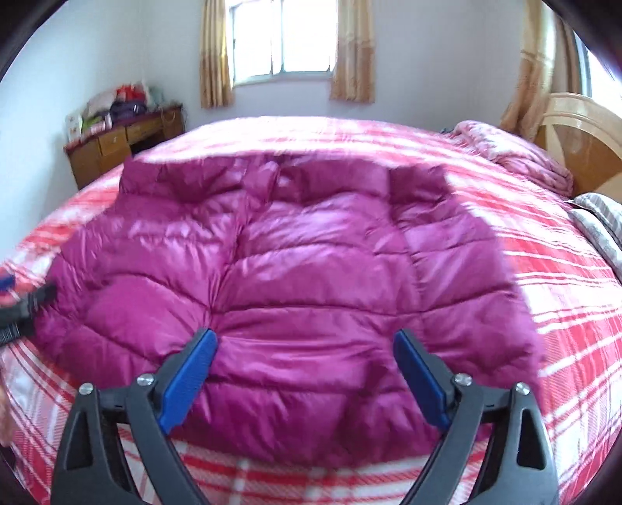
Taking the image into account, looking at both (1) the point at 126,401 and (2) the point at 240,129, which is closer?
(1) the point at 126,401

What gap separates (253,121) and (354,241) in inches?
46.55

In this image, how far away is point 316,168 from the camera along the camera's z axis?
0.225 meters

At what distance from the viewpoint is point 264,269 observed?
0.142 metres

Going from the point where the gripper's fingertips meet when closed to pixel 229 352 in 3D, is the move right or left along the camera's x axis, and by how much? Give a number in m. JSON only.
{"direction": "left", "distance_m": 0.039}

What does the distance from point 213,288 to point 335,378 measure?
0.286 ft

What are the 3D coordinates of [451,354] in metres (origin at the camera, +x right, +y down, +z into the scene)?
(0.080, 0.049, 0.104)

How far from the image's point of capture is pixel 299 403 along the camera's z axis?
95 mm

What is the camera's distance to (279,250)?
152mm

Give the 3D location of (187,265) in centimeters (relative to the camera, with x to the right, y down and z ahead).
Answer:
(-7.5, 0.1, 13.9)

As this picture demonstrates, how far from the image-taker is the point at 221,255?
0.500ft

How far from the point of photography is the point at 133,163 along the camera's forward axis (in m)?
0.233

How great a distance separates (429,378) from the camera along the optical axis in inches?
2.67

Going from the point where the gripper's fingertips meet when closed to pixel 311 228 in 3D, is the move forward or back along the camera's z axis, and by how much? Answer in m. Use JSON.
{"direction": "forward", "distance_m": 0.039}

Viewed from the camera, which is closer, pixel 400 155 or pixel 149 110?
pixel 400 155

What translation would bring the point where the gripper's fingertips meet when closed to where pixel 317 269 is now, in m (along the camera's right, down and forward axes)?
(0.006, -0.034, 0.011)

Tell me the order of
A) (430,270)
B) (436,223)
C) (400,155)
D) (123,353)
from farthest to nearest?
(400,155) → (436,223) → (430,270) → (123,353)

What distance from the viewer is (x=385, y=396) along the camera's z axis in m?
0.094

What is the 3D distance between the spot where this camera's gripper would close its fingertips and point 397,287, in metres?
0.062

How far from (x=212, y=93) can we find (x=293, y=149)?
6.248 feet

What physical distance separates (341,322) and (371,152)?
0.494 meters

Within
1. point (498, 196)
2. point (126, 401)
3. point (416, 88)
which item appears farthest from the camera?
point (416, 88)

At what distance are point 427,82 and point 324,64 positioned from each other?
903 millimetres

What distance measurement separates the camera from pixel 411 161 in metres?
0.458

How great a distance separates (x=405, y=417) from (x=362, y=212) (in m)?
0.159

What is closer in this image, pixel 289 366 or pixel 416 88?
pixel 289 366

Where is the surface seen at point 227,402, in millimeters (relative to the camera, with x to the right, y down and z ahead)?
(-36, 63, 92)
